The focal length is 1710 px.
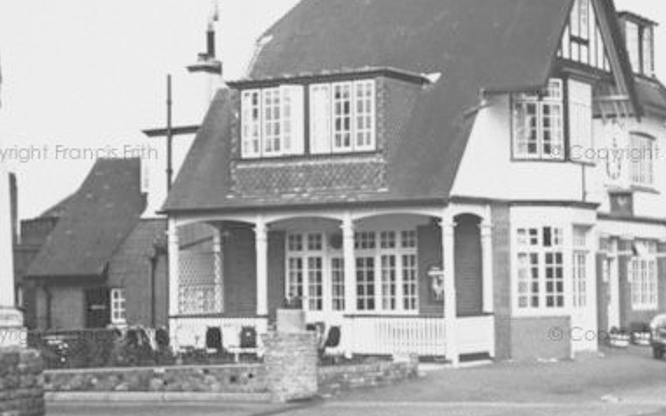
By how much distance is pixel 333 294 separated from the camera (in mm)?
39481

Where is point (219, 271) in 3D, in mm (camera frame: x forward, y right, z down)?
(41117, -2711, 1521)

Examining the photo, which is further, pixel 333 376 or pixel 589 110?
pixel 589 110

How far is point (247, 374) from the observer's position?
1158 inches

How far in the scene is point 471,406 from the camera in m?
28.0

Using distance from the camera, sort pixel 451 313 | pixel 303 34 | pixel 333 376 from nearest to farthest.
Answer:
1. pixel 333 376
2. pixel 451 313
3. pixel 303 34

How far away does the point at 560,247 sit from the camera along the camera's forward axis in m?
37.8

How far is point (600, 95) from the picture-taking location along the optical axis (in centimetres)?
4171

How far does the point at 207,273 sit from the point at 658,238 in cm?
1245

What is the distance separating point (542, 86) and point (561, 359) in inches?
237

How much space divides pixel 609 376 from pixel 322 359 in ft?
19.2

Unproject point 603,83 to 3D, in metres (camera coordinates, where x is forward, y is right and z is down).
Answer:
(41.20, 6.55, -3.02)

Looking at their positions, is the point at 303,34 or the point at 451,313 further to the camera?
the point at 303,34

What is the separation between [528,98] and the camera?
37977 mm

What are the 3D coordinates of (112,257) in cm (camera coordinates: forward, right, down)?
(4609, -588, 133)

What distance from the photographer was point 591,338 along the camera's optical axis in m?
39.1

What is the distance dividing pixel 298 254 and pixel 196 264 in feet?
9.25

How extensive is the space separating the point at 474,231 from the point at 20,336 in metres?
20.2

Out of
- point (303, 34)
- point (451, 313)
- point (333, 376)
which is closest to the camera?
point (333, 376)

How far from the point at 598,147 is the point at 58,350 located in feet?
50.7

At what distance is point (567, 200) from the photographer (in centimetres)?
3784

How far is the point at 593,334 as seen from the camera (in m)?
39.2
